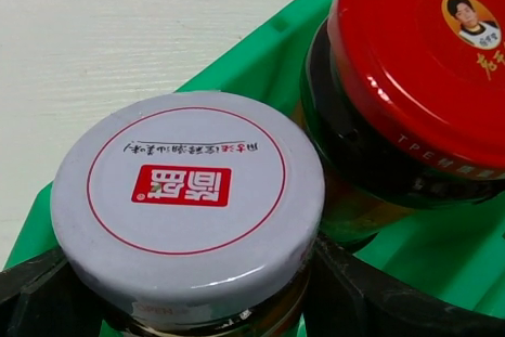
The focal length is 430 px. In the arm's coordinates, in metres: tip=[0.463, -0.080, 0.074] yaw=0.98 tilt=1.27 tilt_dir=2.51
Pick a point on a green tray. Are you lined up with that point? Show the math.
Green tray: pixel (488, 257)
Going straight down, the gripper lands at: (204, 232)
Error right in the picture ≈ 0.092 m
Error up in the picture ≈ -0.010 m
Picture right, in the arm's axes = (cos(yaw), sin(yaw)) = (cos(0.98), sin(0.98)) = (0.557, 0.830)
Picture up, in the arm's axes = (-sin(yaw), cos(yaw)) = (-0.830, 0.557)
Move = error right · picture right + error up · picture up = 0.092 · (0.557, 0.830) + (-0.010) · (-0.830, 0.557) = (0.060, 0.071) m
Goal = tip + move = (0.463, -0.080) + (0.060, 0.071) = (0.523, -0.009) m
Length of the move = √(0.060² + 0.071²) = 0.093 m
Lined up (within 0.02 m)? 0.093 ≥ 0.02, so no
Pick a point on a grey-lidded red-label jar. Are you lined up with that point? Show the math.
Grey-lidded red-label jar: pixel (188, 192)
Going straight down, the gripper lands at: (204, 232)
Error right in the picture ≈ -0.008 m
Error up in the picture ≈ -0.006 m (measured parallel to the ground, though from here the point appears above the landing spot)
Picture right, in the arm's axes = (cos(yaw), sin(yaw)) = (cos(0.98), sin(0.98)) = (0.557, 0.830)
Picture up, in the arm's axes = (-sin(yaw), cos(yaw)) = (-0.830, 0.557)
Move = error right · picture right + error up · picture up = -0.008 · (0.557, 0.830) + (-0.006) · (-0.830, 0.557) = (0.001, -0.010) m
Goal = tip + move = (0.463, -0.080) + (0.001, -0.010) = (0.464, -0.090) m
Length of the move = √(0.001² + (-0.010)²) = 0.010 m
Lined up (within 0.02 m)? 0.010 < 0.02, so yes
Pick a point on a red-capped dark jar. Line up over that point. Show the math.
Red-capped dark jar: pixel (453, 40)
Going straight down, the gripper lands at: (204, 232)
Error right in the picture ≈ 0.046 m
Error up in the picture ≈ 0.023 m
Picture right, in the arm's axes = (cos(yaw), sin(yaw)) = (cos(0.98), sin(0.98)) = (0.557, 0.830)
Picture up, in the arm's axes = (-sin(yaw), cos(yaw)) = (-0.830, 0.557)
Move = error right · picture right + error up · picture up = 0.046 · (0.557, 0.830) + 0.023 · (-0.830, 0.557) = (0.007, 0.051) m
Goal = tip + move = (0.463, -0.080) + (0.007, 0.051) = (0.470, -0.029) m
Length of the move = √(0.007² + 0.051²) = 0.051 m
Lined up already (within 0.02 m)? 0.051 ≥ 0.02, so no
